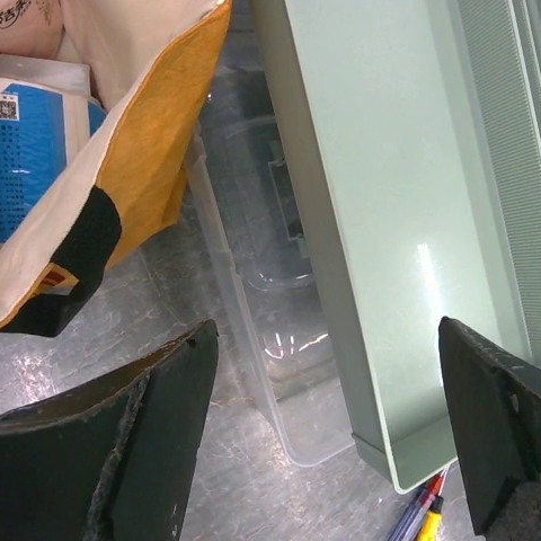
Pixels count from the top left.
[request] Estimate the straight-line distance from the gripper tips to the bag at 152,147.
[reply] About 166 mm
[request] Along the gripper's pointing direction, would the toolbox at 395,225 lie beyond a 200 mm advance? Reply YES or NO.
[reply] NO
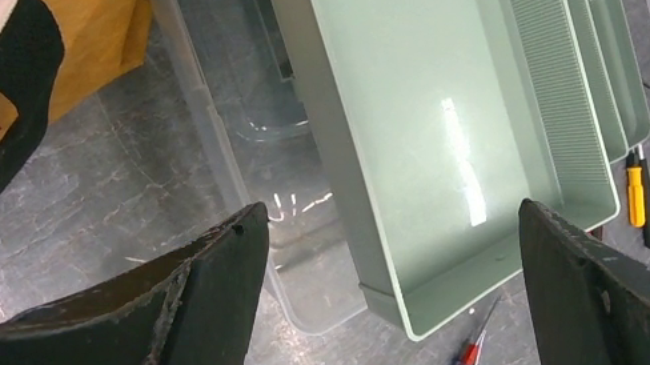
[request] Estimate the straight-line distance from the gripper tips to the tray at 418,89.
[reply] About 161 mm
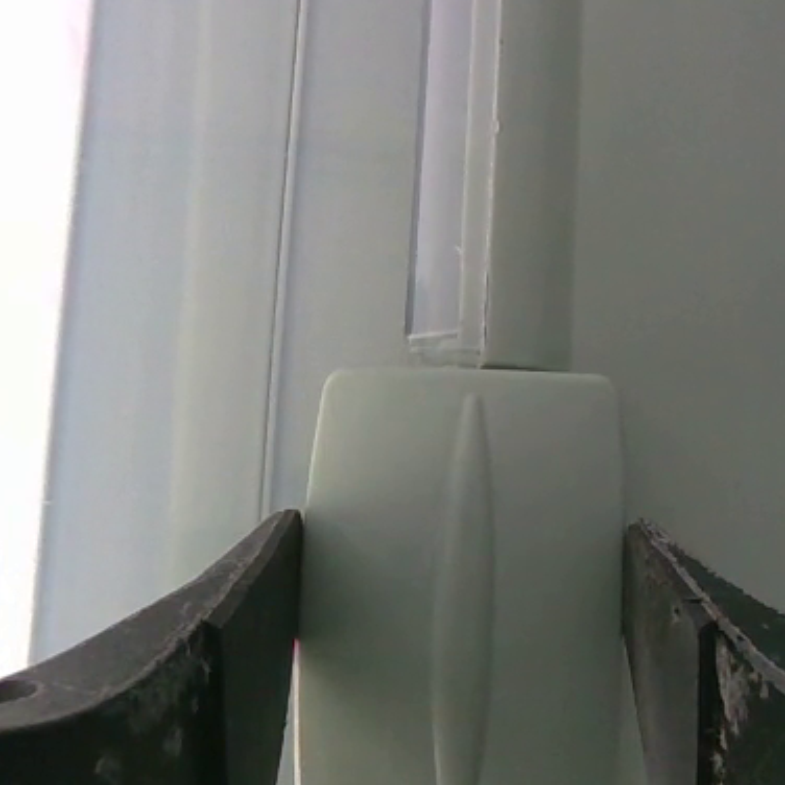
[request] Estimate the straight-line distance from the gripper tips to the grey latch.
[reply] About 19 mm
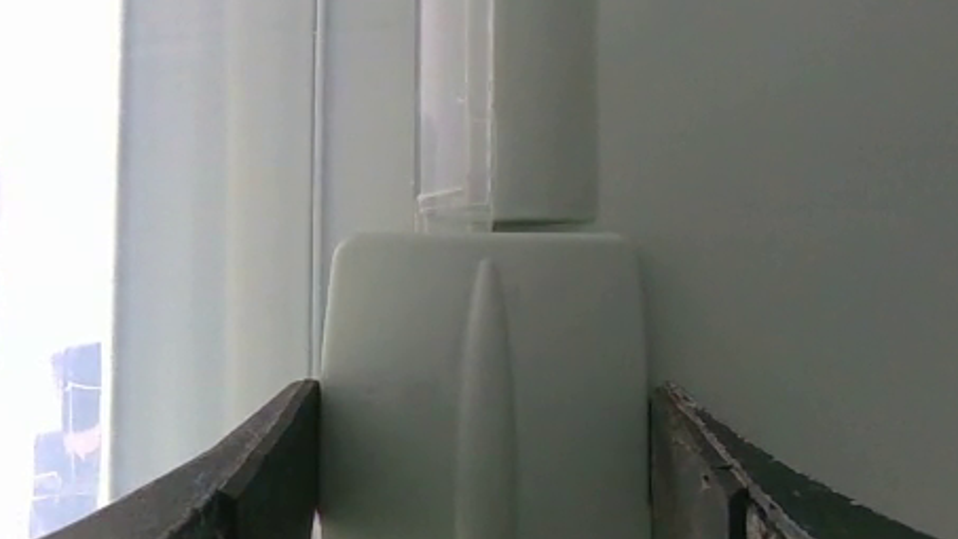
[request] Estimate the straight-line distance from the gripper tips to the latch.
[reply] About 22 mm
